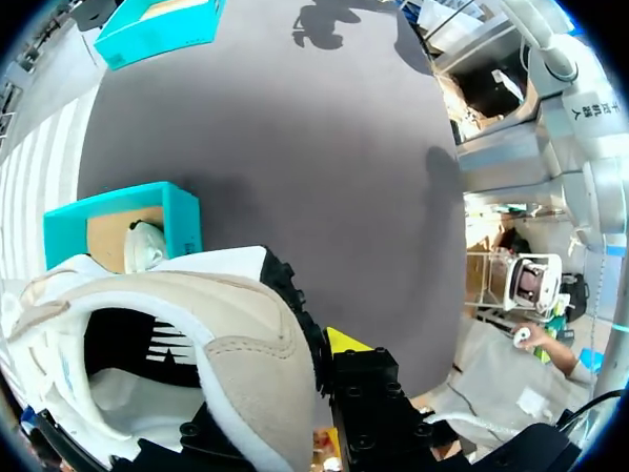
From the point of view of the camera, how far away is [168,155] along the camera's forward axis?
0.34 meters

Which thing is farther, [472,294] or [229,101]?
[472,294]

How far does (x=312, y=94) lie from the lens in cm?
40.5

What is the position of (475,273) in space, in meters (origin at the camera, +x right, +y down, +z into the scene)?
(1.403, 0.312, 1.538)

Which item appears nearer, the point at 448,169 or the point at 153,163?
the point at 153,163

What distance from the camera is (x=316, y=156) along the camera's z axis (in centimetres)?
40.9

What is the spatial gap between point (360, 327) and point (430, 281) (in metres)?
0.21

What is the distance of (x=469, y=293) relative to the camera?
1.53 metres

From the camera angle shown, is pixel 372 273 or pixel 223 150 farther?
pixel 372 273

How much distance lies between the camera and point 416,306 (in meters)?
0.48

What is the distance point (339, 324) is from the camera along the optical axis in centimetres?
42.8

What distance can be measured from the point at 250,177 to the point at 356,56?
1.404 feet

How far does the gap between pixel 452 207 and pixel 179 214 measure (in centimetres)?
59.8

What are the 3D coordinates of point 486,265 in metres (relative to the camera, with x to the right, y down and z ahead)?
(1.546, 0.246, 1.545)

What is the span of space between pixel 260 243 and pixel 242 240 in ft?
0.11

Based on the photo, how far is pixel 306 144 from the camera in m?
0.40

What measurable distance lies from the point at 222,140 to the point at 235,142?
0.083 ft

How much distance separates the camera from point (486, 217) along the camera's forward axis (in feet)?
5.09

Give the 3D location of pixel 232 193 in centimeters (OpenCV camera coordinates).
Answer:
(-14.5, -7.6, 37.4)

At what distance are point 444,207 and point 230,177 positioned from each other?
1.621 ft

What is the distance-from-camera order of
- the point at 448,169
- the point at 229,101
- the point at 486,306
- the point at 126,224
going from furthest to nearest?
the point at 486,306 > the point at 448,169 > the point at 229,101 > the point at 126,224

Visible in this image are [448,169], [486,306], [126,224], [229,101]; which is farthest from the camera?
[486,306]

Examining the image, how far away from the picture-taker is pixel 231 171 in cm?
37.2
